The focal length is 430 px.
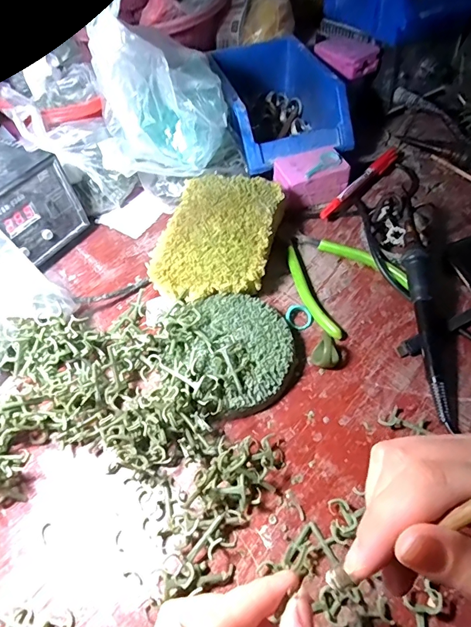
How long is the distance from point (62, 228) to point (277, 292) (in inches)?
8.43

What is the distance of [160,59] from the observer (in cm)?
37.4

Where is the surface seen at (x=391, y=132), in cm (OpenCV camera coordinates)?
(19.5, -22.6, 53.0)

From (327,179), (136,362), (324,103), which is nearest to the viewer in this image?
(136,362)

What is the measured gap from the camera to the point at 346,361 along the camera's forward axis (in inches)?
13.49

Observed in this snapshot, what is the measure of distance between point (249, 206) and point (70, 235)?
18.0 centimetres

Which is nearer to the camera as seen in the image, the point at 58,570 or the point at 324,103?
the point at 58,570

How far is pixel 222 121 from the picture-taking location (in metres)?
0.400

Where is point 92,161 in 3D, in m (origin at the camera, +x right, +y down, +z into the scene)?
(-0.144, -0.154, 0.430)

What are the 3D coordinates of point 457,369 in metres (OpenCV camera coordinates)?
(0.174, 0.044, 0.333)

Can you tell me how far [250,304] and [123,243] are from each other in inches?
6.43

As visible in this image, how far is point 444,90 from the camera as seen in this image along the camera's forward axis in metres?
0.562

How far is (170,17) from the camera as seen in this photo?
1.697ft

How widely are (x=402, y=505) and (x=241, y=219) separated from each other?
0.905 feet

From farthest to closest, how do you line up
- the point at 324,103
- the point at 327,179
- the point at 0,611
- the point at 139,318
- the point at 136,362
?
the point at 324,103 → the point at 327,179 → the point at 139,318 → the point at 136,362 → the point at 0,611

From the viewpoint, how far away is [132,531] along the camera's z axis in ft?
0.900

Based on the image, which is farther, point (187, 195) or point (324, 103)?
point (324, 103)

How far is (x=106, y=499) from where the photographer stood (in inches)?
11.34

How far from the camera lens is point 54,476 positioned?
29.8cm

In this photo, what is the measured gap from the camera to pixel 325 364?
32.8cm

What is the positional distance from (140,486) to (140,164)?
281 mm

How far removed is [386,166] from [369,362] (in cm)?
25.2
